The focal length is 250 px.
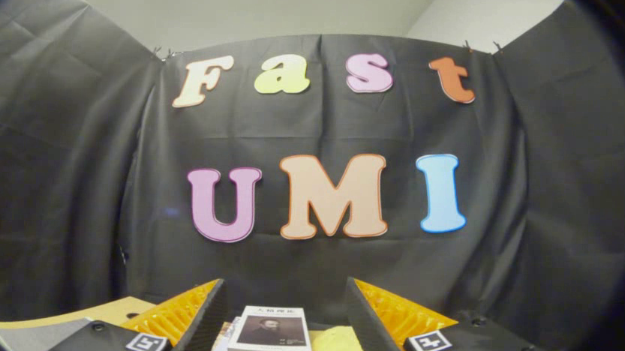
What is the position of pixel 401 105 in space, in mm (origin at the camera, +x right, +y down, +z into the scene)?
(372, -334, 938)

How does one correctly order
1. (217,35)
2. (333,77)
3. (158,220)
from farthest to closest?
(217,35), (333,77), (158,220)

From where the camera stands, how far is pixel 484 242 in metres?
0.702

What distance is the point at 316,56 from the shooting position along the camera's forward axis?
107.8 centimetres

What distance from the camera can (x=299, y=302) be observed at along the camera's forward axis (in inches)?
30.43

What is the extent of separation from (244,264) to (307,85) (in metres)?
0.882

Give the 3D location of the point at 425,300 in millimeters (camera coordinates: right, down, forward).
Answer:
(400, 480, 676)

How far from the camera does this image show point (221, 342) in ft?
1.319

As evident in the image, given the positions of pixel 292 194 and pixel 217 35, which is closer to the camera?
pixel 292 194

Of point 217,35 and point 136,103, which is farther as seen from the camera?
point 217,35

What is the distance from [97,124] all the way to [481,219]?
5.398 ft

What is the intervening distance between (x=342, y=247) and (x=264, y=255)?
283 millimetres

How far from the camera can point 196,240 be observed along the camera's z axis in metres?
0.870

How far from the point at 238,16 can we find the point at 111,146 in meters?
1.515

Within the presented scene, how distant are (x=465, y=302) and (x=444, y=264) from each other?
0.680 feet

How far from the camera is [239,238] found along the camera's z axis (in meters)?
0.857

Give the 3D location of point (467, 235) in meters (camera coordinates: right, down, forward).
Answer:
(0.551, 0.230, 0.723)

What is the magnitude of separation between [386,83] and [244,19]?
1436 mm

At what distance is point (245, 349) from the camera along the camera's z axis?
0.346m

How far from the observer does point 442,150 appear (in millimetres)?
855

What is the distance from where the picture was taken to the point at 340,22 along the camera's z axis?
173.1 cm

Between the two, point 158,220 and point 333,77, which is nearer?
point 158,220

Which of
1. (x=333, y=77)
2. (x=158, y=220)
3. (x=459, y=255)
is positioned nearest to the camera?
(x=459, y=255)
